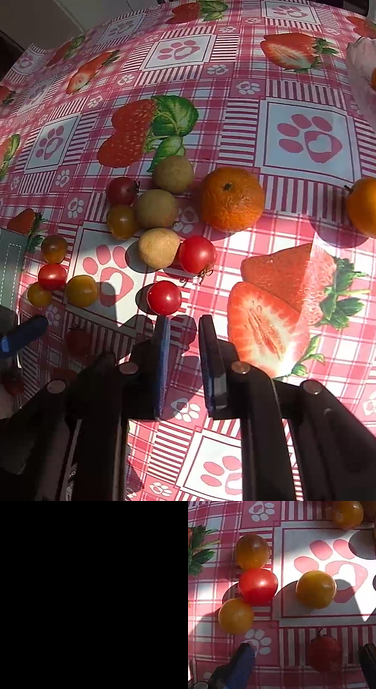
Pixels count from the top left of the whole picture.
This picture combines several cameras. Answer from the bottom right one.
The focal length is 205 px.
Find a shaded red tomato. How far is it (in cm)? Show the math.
Location: (324, 653)
Edge pixels: (313, 668), (335, 639)
Span in the image = sqrt((335 - 313)^2 + (668 - 639)^2) = 36 px
Real span ≈ 2.1 cm
Distance from the camera = focal length * real span / span in the image = 205 * 2.1 / 36 = 12.0 cm
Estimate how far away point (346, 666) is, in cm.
12.4
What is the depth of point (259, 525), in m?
0.141
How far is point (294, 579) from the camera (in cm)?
13.4
